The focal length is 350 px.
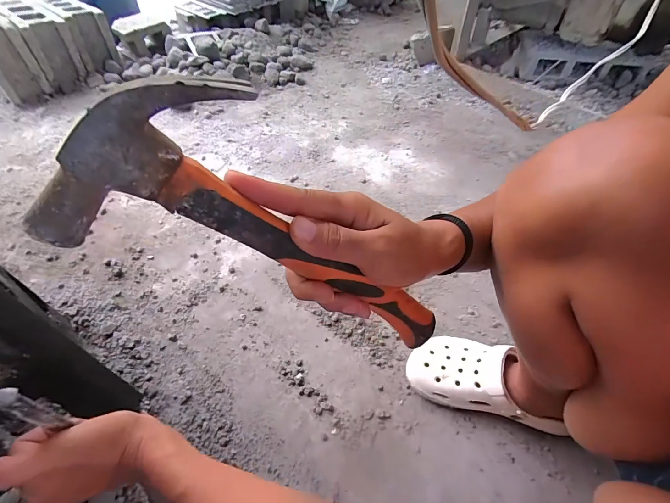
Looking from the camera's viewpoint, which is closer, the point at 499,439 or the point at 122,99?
the point at 122,99

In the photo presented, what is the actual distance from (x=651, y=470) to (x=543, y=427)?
0.177 metres

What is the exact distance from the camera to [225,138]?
1041mm

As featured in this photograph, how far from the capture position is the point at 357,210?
223mm

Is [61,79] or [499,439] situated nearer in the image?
[499,439]

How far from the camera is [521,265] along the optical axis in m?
0.235

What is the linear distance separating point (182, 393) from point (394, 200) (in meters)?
0.589

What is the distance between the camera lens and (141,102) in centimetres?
14.0

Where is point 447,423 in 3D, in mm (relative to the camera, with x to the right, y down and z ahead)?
(164, 252, 508)

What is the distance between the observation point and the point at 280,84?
124.7cm

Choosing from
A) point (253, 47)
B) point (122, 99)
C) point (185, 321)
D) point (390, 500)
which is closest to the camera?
point (122, 99)

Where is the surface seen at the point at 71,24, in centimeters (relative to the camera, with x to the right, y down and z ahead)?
(-86.1, -74.1, 113.1)

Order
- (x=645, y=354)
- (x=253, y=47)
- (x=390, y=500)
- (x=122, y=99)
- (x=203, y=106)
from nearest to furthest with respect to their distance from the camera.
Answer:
(x=122, y=99) → (x=645, y=354) → (x=390, y=500) → (x=203, y=106) → (x=253, y=47)

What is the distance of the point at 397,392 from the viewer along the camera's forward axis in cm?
54.1

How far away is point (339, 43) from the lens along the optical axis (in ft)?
4.905

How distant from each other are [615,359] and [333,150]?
85.1 centimetres

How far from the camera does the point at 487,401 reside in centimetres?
48.4

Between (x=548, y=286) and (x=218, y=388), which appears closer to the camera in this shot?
(x=548, y=286)

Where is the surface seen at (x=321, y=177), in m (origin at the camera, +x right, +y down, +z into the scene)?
(-0.035, -0.192, 0.900)

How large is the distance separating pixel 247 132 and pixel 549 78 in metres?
1.037

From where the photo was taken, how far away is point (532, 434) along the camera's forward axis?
49.4 centimetres

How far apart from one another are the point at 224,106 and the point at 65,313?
29.83 inches

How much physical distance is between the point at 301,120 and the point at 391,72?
0.464 metres
